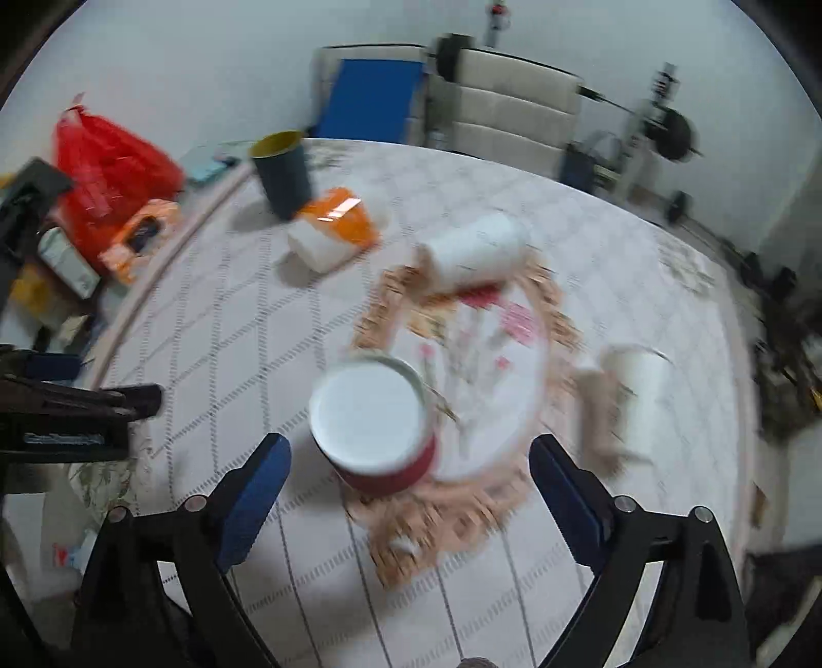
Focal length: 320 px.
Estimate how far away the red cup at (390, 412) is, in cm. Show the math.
True size ≈ 6.2 cm
Edges: (327, 457), (427, 388)
Size in pixels = √((427 − 327)² + (457 − 388)²) = 121 px
Depth = focal length × true size ÷ size in pixels = 320 × 6.2 ÷ 121 = 16.4 cm
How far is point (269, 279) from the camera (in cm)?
31.1
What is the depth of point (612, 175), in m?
1.491
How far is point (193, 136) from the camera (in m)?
0.494
